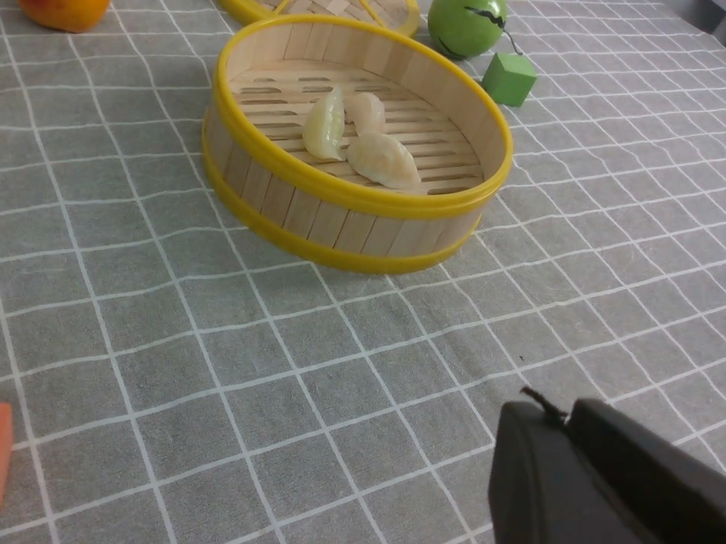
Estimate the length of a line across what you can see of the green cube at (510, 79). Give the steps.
Real size ≈ 4.6 cm
Endpoints: (487, 68), (530, 89)
Size in pixels = √((530 - 487)² + (89 - 68)²) = 48 px
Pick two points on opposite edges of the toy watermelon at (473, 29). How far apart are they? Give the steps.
Real size ≈ 7.2 cm
Endpoints: (429, 29), (504, 29)
Size in pixels = 504 - 429 = 75 px
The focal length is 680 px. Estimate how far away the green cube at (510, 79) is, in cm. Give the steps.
Depth = focal length × real size / size in pixels = 680 × 4.6 / 48 = 65.2 cm
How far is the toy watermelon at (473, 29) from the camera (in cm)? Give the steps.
Depth = focal length × real size / size in pixels = 680 × 7.2 / 75 = 65.3 cm
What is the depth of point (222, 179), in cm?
47.1
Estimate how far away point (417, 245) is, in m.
0.461
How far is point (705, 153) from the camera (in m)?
0.750
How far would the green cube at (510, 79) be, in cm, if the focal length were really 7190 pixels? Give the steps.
Depth = focal length × real size / size in pixels = 7190 × 4.6 / 48 = 689.0 cm
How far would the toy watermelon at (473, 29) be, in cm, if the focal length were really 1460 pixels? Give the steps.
Depth = focal length × real size / size in pixels = 1460 × 7.2 / 75 = 140.2 cm
